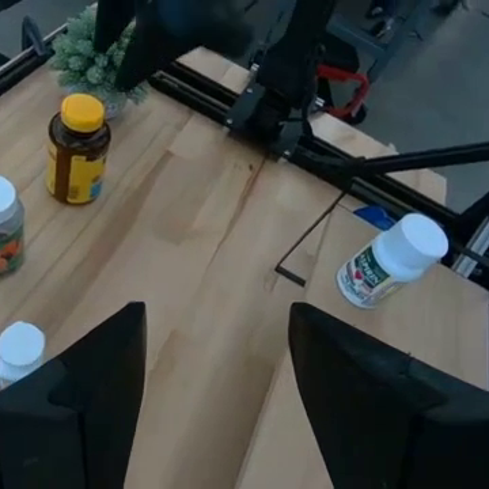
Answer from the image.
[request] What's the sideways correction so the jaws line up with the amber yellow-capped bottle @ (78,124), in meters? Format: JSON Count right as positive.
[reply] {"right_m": -0.126}
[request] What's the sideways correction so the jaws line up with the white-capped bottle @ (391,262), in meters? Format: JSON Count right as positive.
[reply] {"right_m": 0.170}
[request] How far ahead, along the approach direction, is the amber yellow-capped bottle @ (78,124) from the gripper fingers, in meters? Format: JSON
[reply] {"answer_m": 0.404}
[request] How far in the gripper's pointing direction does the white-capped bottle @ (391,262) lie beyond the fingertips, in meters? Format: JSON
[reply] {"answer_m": 0.256}
